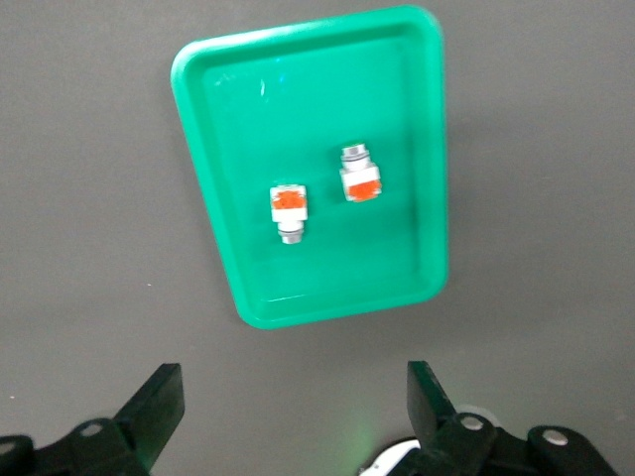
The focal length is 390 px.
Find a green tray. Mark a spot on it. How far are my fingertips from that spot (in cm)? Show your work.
Where the fingertips would meet: pixel (296, 387), depth ≈ 16.4 cm
Green tray: pixel (272, 101), depth ≈ 40.3 cm
Ahead = object depth − fingertip depth = 40.3 − 16.4 = 23.9 cm
Right of the fingertips ≈ -4.0 cm
Down from the fingertips ≈ -21.0 cm
Straight-line distance = √(ahead² + right² + down²) = √(23.9² + (-4.0)² + (-21.0)²) = 32.1 cm
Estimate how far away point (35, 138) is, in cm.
39.7
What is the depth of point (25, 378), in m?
0.521
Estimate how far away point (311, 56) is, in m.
0.387
